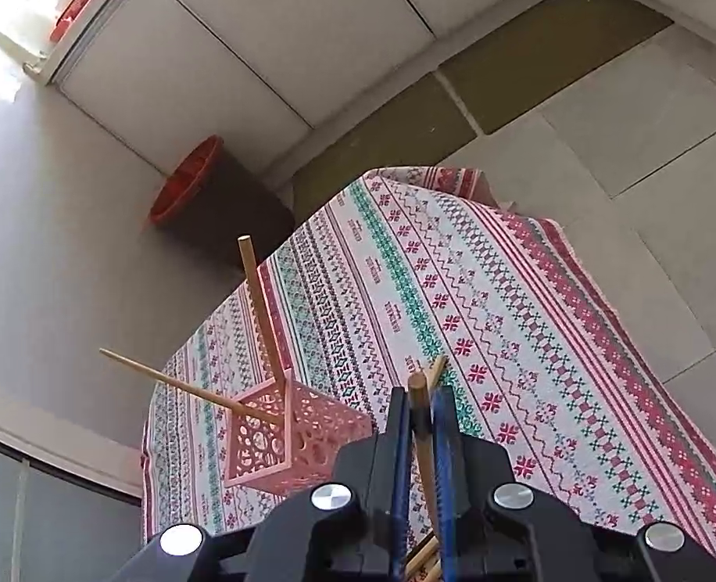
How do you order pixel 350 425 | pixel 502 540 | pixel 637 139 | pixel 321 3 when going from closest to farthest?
pixel 502 540 < pixel 350 425 < pixel 637 139 < pixel 321 3

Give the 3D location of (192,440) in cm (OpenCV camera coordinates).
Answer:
(-22.0, 19.2, 58.5)

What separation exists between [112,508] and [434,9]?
3.998 feet

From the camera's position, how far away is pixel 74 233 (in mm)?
911

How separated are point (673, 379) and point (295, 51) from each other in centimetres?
105.9

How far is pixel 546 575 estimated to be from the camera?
0.052 meters

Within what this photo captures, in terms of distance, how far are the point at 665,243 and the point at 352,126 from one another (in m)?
0.915

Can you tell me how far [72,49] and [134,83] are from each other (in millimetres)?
206

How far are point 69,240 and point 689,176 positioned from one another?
1.145 meters

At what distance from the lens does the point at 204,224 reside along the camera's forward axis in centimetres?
107.7

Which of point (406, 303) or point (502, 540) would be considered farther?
point (406, 303)

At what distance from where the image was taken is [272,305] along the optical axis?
58.6 cm

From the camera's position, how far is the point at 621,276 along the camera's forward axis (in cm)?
58.3

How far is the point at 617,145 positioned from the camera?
0.685 metres

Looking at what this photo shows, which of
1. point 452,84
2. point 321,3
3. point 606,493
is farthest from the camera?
point 452,84

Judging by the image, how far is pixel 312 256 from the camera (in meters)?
0.579

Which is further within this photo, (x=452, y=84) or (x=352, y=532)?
(x=452, y=84)

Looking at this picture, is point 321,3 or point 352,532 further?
point 321,3

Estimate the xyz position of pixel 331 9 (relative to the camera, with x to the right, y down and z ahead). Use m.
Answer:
(-0.081, -0.663, 1.006)

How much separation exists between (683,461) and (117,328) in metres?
0.962

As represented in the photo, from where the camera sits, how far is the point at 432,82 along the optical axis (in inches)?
45.05

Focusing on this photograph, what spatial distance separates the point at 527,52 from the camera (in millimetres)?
964

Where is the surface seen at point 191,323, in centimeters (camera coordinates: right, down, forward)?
(-39.5, 7.6, 109.0)
